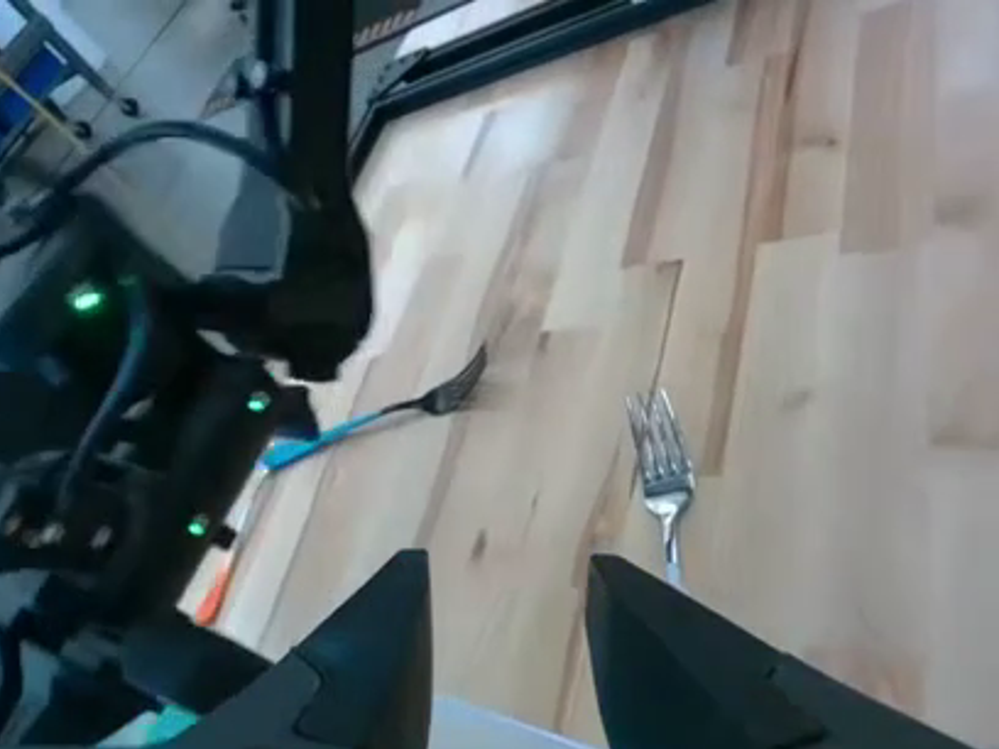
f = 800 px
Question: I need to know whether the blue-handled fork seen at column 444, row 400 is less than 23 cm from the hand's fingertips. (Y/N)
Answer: N.

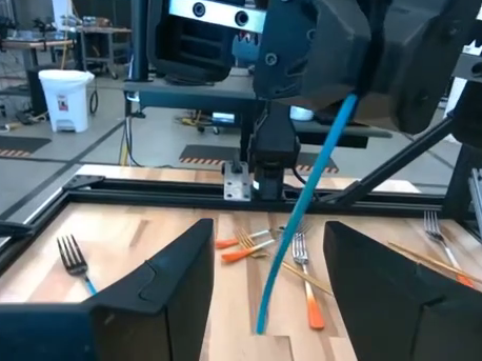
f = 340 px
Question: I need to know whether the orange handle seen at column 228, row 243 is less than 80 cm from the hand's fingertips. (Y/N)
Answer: Y.

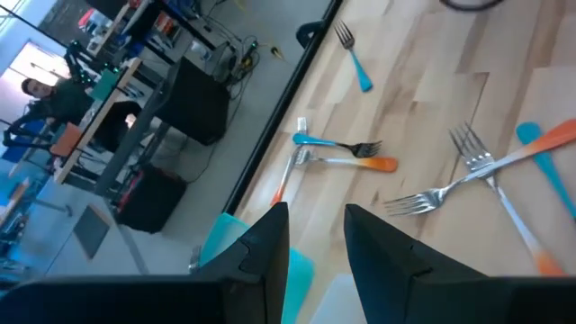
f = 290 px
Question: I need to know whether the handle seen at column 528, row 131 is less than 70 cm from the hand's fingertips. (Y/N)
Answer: Y.

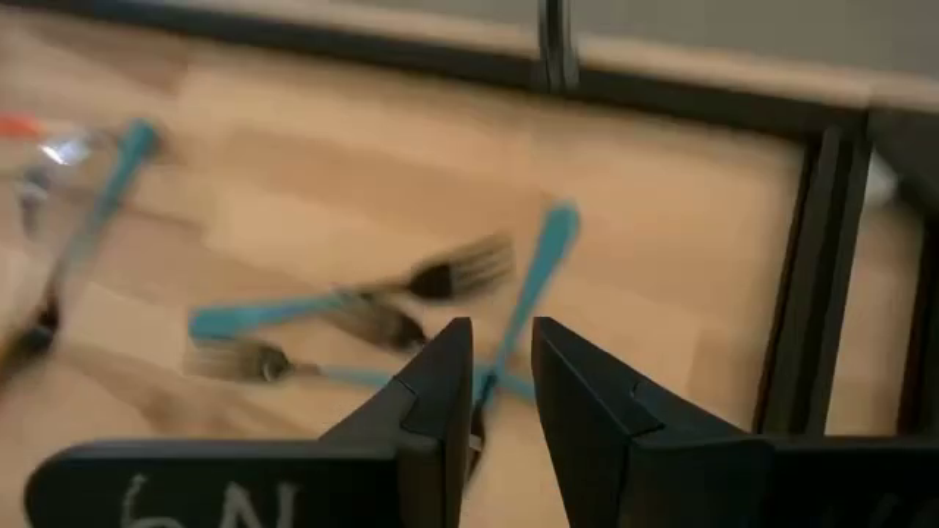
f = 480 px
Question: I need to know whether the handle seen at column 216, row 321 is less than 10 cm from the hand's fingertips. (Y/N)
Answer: N.

